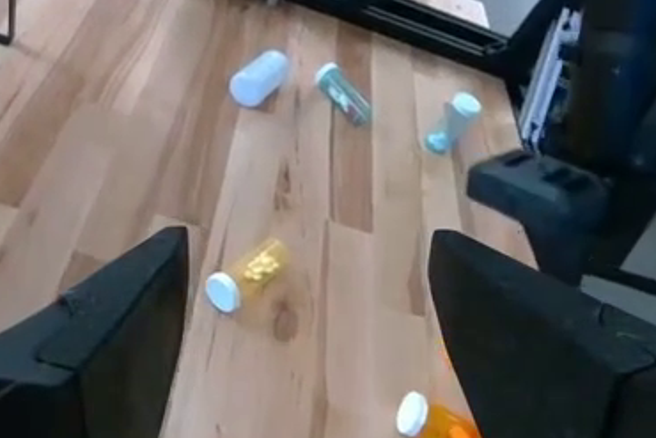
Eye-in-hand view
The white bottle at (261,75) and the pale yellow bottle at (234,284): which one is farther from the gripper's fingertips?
The white bottle

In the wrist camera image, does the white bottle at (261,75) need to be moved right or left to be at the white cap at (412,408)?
Right

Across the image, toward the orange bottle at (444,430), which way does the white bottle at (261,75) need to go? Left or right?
Right

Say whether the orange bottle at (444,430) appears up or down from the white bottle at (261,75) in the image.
Down

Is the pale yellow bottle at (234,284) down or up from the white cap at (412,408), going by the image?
Up

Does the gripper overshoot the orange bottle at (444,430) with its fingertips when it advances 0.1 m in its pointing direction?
No

